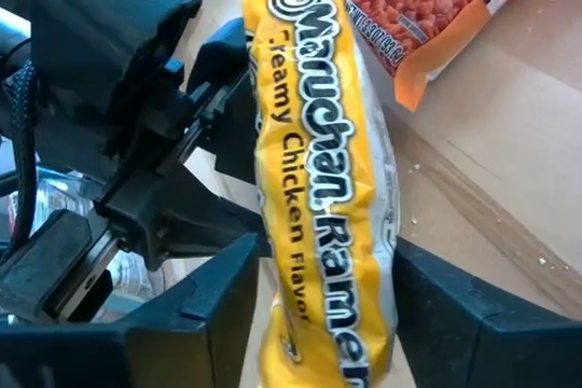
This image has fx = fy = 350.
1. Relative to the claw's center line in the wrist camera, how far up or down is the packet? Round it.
1in up in the tool frame.
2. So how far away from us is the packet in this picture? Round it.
The packet sits about 3in away.
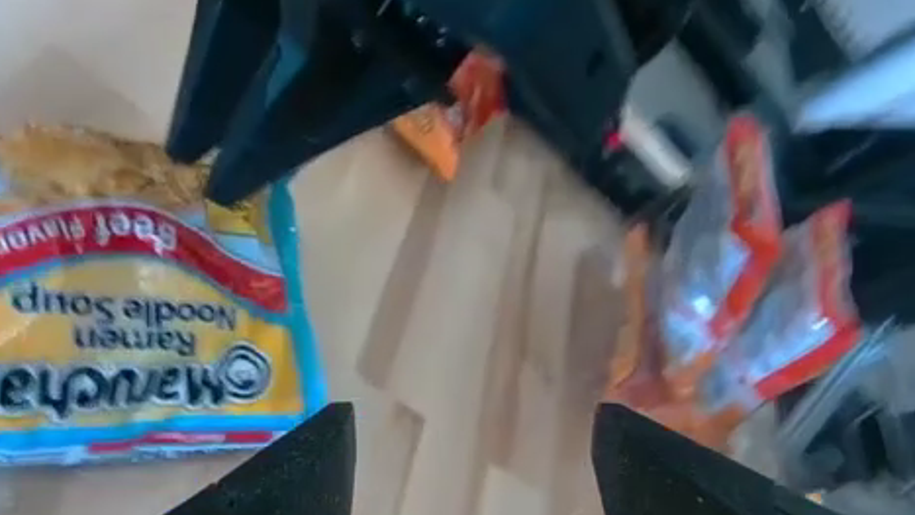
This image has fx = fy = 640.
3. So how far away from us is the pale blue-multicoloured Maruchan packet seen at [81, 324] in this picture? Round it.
The pale blue-multicoloured Maruchan packet sits about 7in away.
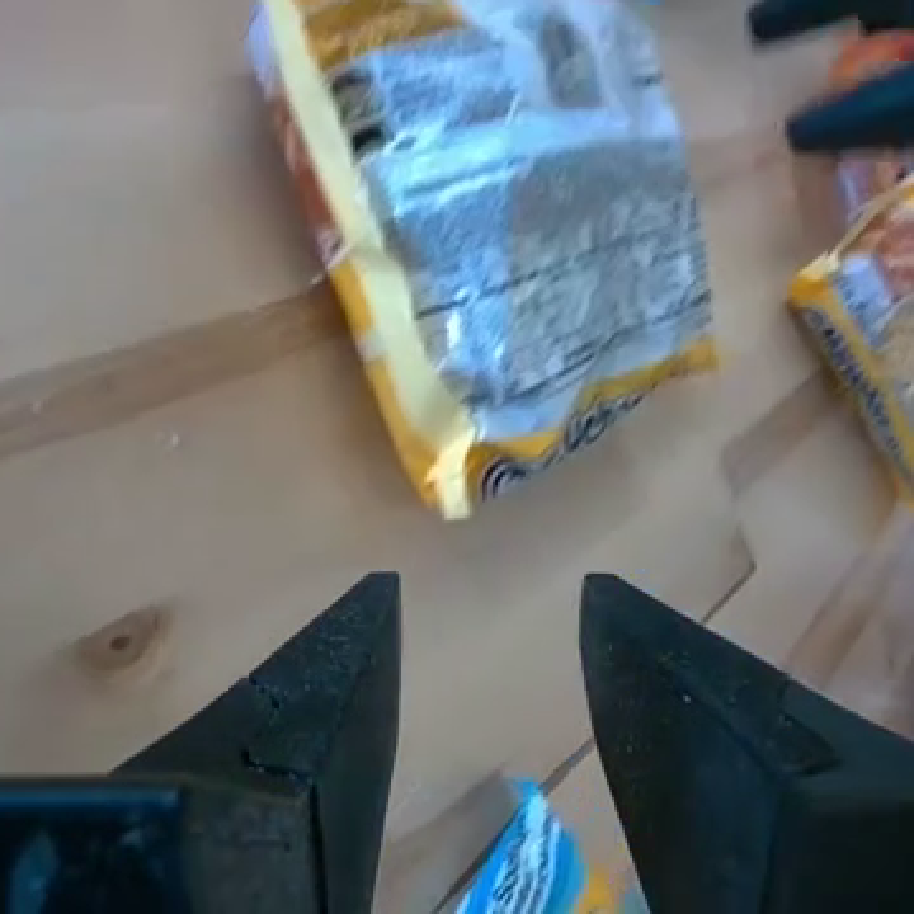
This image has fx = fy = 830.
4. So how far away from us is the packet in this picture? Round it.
The packet sits about 7in away.
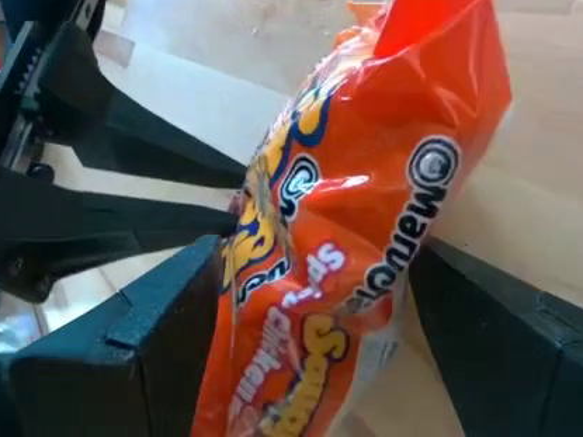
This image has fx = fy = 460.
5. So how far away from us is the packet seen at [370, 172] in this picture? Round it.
The packet seen at [370, 172] sits about 4in away.
